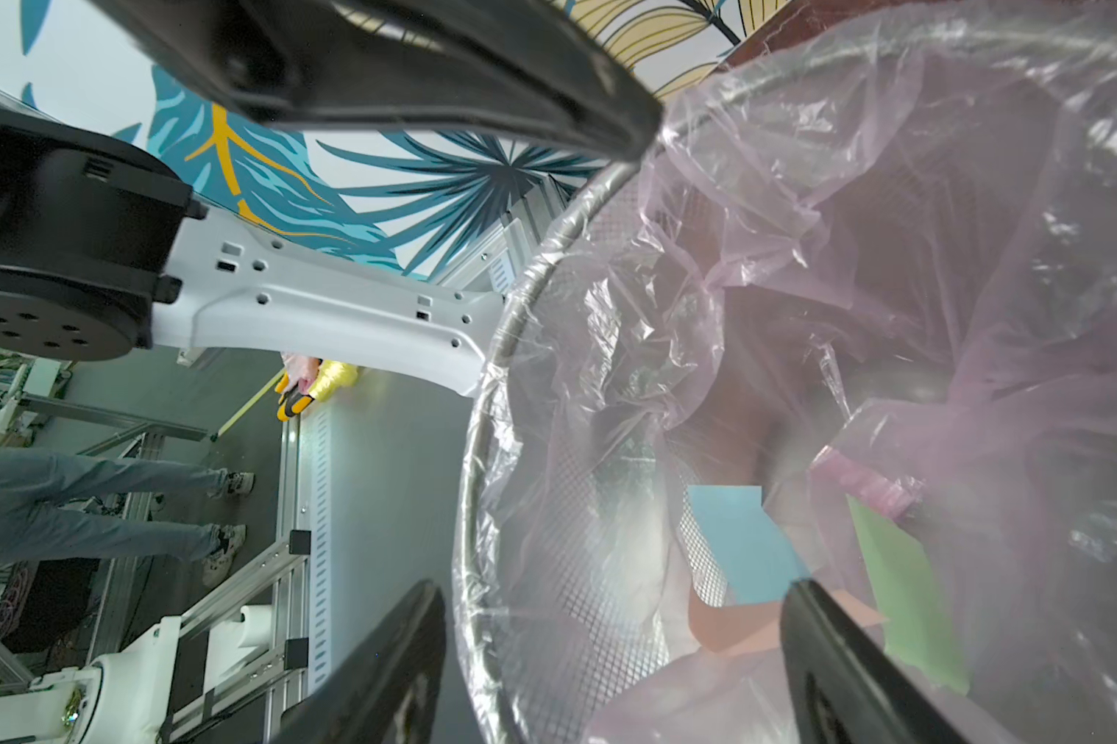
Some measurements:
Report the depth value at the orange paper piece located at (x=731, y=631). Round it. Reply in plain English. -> The z-distance from the camera to the orange paper piece located at (x=731, y=631) is 19 centimetres.
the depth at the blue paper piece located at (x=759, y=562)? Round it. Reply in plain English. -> The blue paper piece located at (x=759, y=562) lies at roughly 27 centimetres from the camera.
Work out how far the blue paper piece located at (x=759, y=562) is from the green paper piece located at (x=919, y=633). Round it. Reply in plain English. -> The blue paper piece located at (x=759, y=562) and the green paper piece located at (x=919, y=633) sit about 9 centimetres from each other.
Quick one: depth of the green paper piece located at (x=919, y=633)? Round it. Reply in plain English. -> The camera depth at the green paper piece located at (x=919, y=633) is 19 centimetres.
